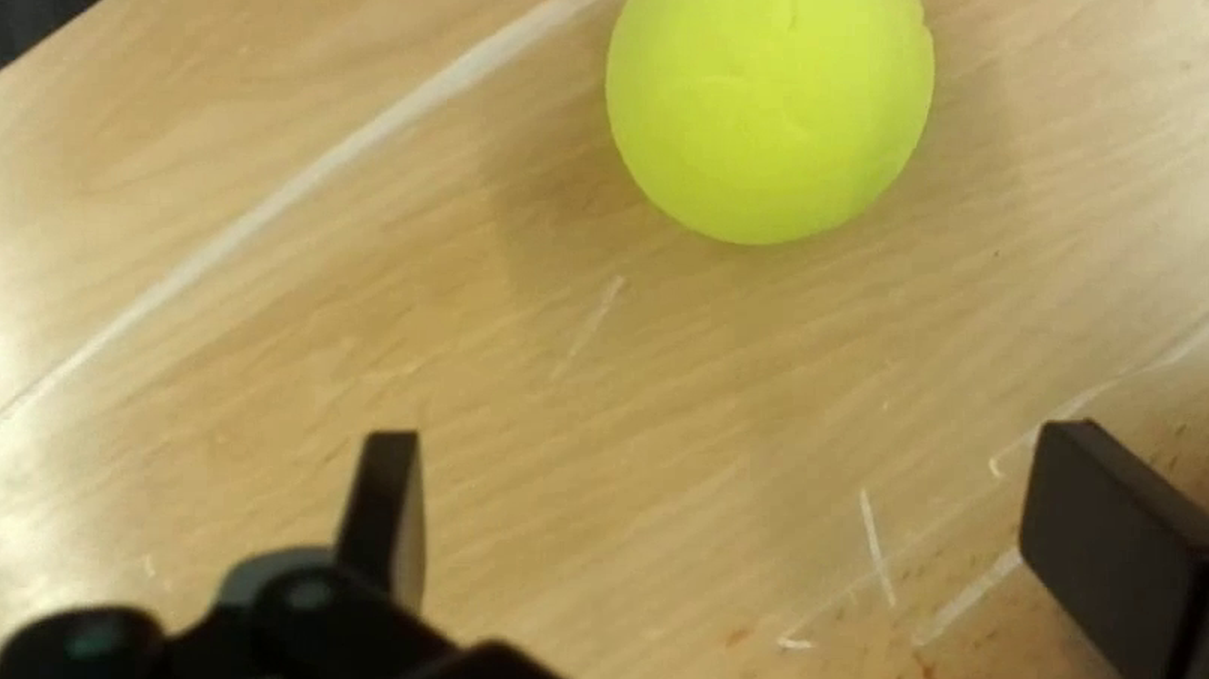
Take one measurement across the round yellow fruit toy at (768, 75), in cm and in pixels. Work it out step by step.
True size ≈ 6.0 cm
Opposite edges: (609, 129), (924, 24)
Size in pixels = √((924 − 609)² + (129 − 24)²) = 332 px
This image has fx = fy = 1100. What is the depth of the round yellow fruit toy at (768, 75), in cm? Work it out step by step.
Distance = focal length × true size ÷ size in pixels = 1100 × 6.0 ÷ 332 = 19.9 cm
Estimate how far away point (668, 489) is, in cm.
24.8
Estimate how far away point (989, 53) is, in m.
0.236
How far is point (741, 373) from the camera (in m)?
0.245
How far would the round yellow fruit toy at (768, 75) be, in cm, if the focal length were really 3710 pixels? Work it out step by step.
Distance = focal length × true size ÷ size in pixels = 3710 × 6.0 ÷ 332 = 67.0 cm
